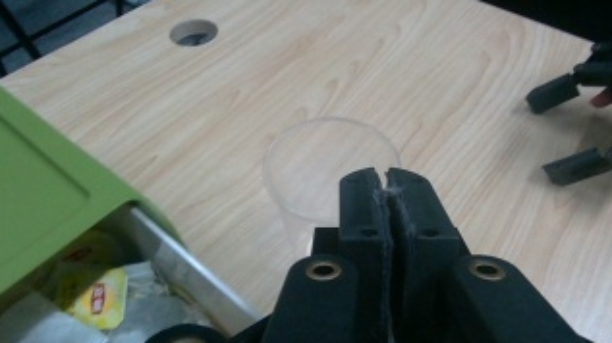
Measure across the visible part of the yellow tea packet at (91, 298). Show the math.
Physical size: about 3.0 cm
Opposite edges: (56, 298), (124, 298)
Size in the image = 124 - 56 = 68 px
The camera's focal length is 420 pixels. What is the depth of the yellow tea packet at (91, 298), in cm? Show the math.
Distance from the camera = focal length * physical size / size in the image = 420 * 3.0 / 68 = 18.5 cm
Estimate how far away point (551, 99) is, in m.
0.364
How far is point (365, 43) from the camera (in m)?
0.436
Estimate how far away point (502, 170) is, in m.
0.340
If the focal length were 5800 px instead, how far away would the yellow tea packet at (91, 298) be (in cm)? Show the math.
Distance from the camera = focal length * physical size / size in the image = 5800 * 3.0 / 68 = 255.9 cm
